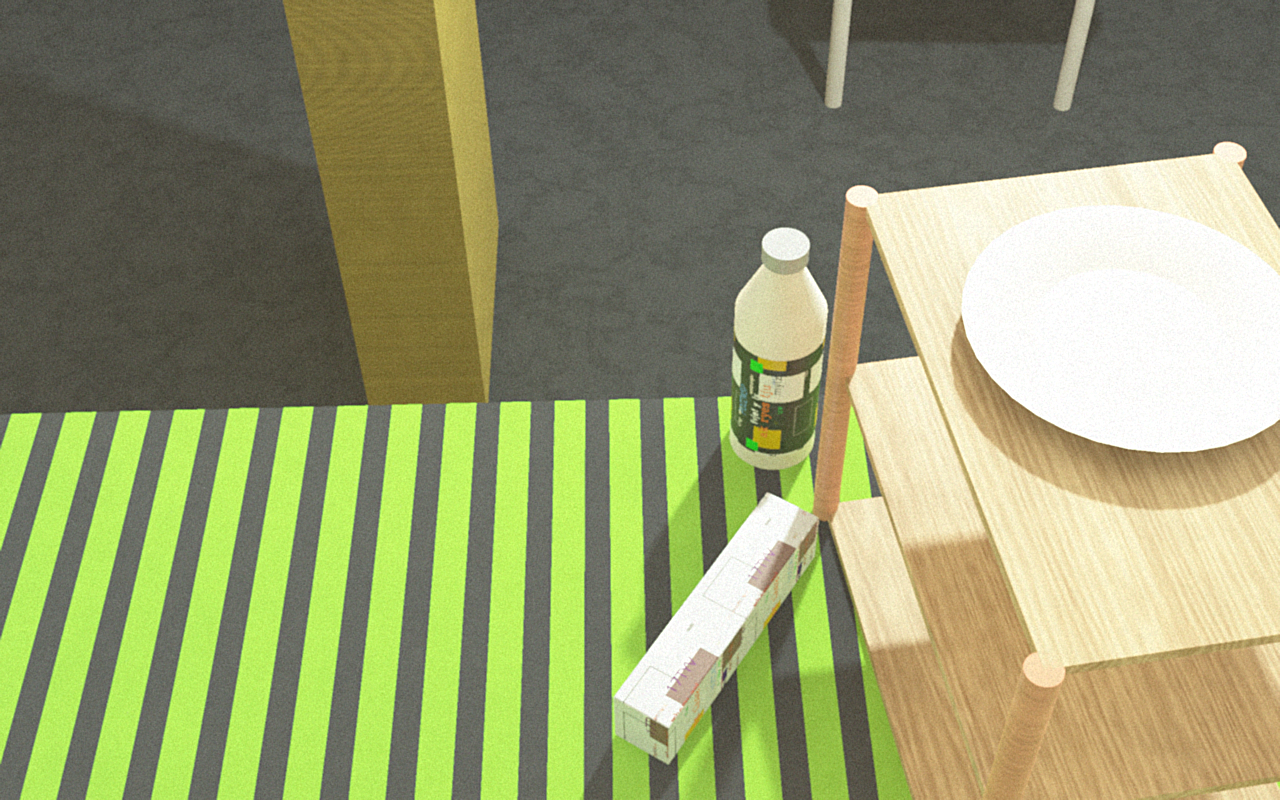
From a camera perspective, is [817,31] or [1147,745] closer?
[1147,745]

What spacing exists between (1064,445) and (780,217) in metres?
1.750

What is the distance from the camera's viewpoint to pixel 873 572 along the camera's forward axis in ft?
3.535

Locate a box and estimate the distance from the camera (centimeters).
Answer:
(715,628), 100.4 centimeters

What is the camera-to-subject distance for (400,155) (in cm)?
188.3

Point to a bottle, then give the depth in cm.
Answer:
[777,356], 105.8 cm

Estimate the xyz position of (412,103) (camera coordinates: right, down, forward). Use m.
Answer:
(-0.259, -0.337, 1.827)

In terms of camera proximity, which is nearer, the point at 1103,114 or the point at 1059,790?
the point at 1059,790

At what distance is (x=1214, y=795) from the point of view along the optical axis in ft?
3.168

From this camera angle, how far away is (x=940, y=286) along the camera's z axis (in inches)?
33.70

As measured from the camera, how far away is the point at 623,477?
1144mm

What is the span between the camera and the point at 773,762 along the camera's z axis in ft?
3.256

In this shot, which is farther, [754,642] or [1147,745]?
[754,642]

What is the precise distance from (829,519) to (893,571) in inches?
2.38

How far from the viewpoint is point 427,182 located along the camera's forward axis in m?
1.915

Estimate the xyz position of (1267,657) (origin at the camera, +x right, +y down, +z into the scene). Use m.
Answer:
(0.338, 0.139, 0.865)

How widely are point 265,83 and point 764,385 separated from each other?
189.3 cm

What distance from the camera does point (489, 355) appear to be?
2.288 meters

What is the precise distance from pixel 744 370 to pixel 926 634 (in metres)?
0.212
